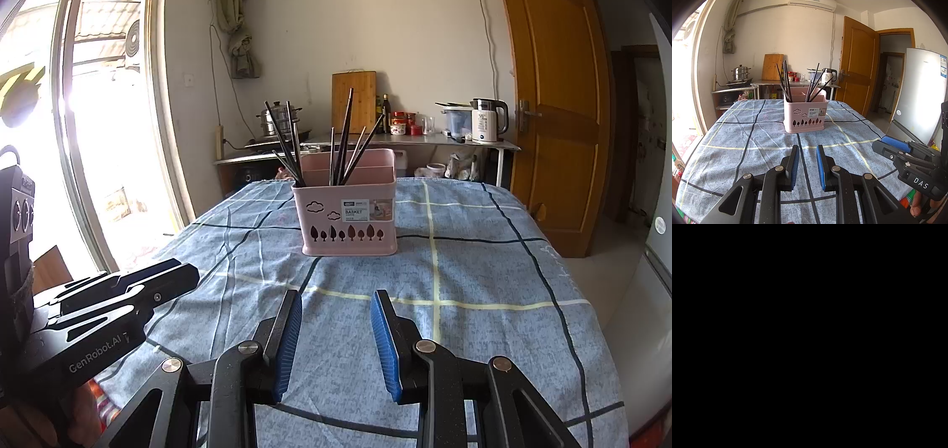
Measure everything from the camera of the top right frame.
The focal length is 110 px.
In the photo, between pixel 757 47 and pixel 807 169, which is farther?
pixel 757 47

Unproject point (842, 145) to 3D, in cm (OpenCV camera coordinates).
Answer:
(10.9, 8.0, 32.1)

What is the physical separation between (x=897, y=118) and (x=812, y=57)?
153.1cm

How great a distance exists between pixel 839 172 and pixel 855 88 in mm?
1776

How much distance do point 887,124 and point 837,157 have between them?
2806 mm

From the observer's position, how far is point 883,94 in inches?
111.44

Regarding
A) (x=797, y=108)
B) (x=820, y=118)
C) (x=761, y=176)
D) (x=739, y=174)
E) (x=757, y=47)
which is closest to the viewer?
(x=761, y=176)

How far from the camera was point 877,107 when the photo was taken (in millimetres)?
2932

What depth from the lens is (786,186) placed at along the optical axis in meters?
0.07

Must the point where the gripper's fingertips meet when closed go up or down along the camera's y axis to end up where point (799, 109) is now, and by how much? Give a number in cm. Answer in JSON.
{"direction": "up", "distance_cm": 7.0}

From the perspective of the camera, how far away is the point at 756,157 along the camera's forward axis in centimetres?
24.3

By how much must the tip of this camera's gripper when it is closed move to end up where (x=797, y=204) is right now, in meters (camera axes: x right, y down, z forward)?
(-0.020, 0.121, 0.022)

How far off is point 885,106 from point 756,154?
4.07 metres

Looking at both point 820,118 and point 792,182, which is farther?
point 820,118

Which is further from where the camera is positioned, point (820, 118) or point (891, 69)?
point (891, 69)

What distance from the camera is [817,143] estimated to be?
0.33 meters

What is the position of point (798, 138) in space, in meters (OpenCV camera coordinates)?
(-0.034, 0.057, 0.335)

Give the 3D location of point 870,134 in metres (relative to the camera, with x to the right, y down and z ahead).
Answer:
(0.260, 0.057, 0.391)

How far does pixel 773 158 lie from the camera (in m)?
0.25

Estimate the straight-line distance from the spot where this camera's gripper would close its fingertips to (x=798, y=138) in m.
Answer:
0.21

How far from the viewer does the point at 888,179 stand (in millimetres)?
190

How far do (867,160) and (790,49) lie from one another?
177.5 cm

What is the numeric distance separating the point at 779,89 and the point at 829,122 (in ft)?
4.41

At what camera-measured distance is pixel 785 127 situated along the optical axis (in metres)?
0.38

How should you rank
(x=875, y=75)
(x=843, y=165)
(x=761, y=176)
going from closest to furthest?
(x=761, y=176)
(x=843, y=165)
(x=875, y=75)

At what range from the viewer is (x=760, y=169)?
0.21 metres

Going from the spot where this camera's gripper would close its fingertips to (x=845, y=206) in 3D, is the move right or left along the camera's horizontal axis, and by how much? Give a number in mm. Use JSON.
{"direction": "right", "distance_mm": 21}
